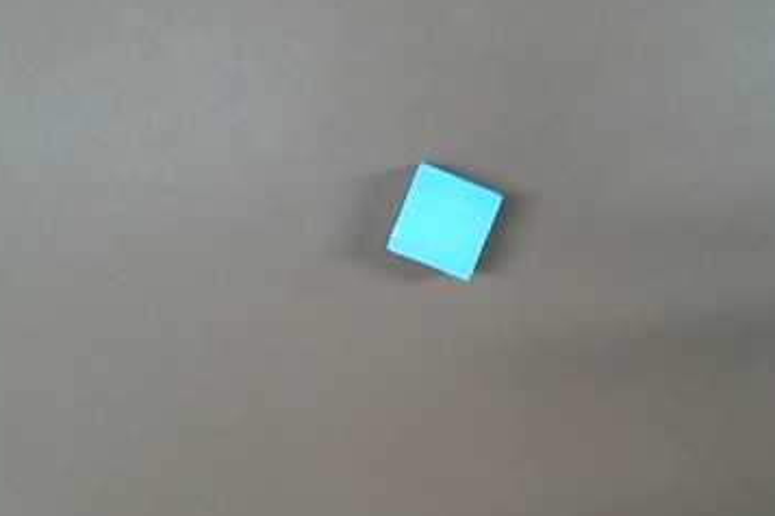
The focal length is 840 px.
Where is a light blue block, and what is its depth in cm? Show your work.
Position in the image: (446, 220)
Edges: (427, 266), (463, 177)
Apparent span = √((463 − 427)² + (266 − 177)²) = 96 px
Actual span ≈ 6.3 cm
Distance = focal length × actual span ÷ apparent span = 840 × 6.3 ÷ 96 = 55.1 cm
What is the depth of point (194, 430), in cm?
64.3
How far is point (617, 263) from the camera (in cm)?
61.3
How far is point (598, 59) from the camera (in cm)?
59.2
